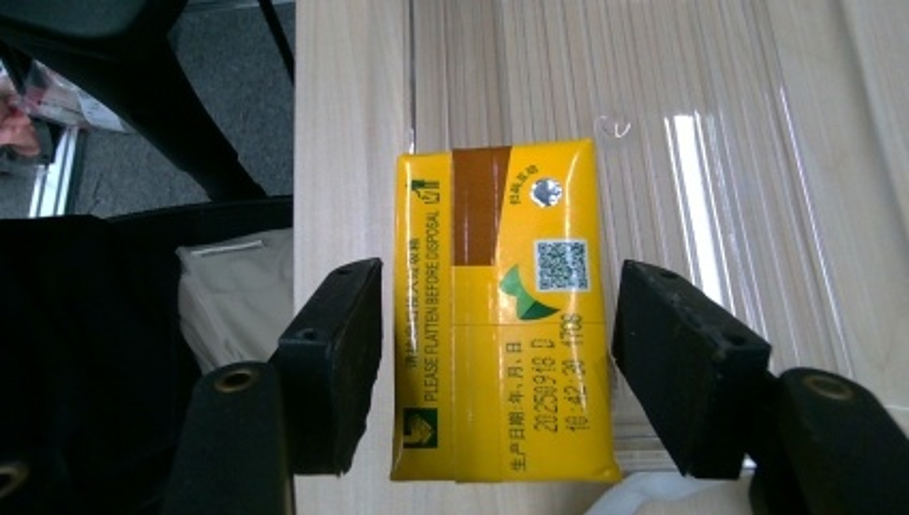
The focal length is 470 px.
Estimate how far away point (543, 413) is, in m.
0.080
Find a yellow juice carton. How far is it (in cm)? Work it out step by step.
Position in the image: (500, 312)
Edge pixels: (504, 478), (508, 145)
Apparent span = √((508 - 504)² + (478 - 145)²) = 333 px
Physical span ≈ 6.1 cm
Depth = focal length · physical span / apparent span = 470 · 6.1 / 333 = 8.6 cm
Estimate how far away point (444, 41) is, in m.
0.237
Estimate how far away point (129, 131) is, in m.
0.976
